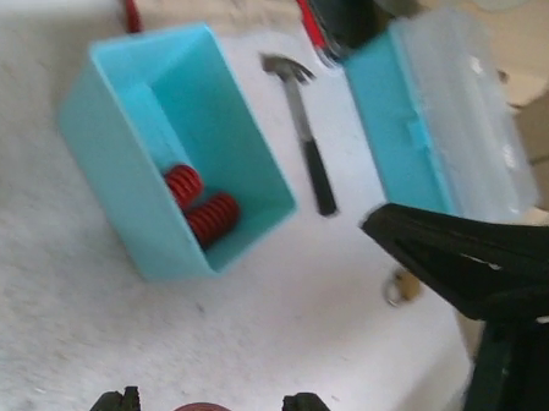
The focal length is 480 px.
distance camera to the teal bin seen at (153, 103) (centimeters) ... 37
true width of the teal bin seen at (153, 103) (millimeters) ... 121
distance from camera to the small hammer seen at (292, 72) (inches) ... 20
